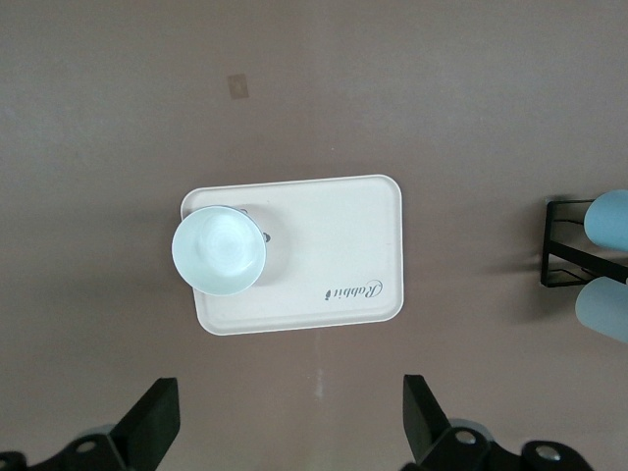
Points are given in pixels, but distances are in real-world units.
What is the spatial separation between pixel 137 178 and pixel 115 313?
20.5cm

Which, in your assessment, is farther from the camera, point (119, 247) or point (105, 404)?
point (105, 404)

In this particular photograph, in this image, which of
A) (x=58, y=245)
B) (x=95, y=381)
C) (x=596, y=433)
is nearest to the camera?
(x=58, y=245)

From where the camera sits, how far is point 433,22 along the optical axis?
0.488 meters

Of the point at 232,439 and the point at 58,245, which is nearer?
the point at 58,245

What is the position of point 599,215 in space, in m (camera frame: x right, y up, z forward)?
(0.347, 0.030, 0.463)

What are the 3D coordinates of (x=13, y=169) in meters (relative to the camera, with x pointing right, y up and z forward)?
(-0.407, 0.094, 0.504)

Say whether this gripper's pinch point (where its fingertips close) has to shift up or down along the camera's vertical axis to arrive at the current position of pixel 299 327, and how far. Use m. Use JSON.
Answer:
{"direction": "down", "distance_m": 0.070}

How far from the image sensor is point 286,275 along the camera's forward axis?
0.557 metres

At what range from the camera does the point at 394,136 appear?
0.520 metres

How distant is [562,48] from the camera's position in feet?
1.655

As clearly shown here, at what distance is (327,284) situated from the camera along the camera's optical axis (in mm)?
563

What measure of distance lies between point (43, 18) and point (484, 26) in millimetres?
556

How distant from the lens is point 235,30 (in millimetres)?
479

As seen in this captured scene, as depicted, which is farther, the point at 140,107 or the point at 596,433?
the point at 596,433

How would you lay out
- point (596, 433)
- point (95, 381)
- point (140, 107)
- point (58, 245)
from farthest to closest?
1. point (596, 433)
2. point (95, 381)
3. point (58, 245)
4. point (140, 107)

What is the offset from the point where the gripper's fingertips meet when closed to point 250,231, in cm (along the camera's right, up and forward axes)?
(-8.0, 7.4, 35.3)

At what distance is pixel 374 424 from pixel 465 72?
1.815 feet

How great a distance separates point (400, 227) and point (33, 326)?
0.558 m

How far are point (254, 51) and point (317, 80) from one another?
3.47 inches

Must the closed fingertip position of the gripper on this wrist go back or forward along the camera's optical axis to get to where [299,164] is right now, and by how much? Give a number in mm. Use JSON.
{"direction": "forward", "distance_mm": 358}

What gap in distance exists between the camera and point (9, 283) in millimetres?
540

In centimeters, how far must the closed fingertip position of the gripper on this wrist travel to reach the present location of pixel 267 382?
46.8

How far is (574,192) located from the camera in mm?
552

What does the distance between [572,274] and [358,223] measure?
34.2cm

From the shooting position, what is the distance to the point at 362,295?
0.570m

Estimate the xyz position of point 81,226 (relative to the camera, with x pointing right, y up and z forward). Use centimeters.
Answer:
(-32.8, 1.9, 52.7)
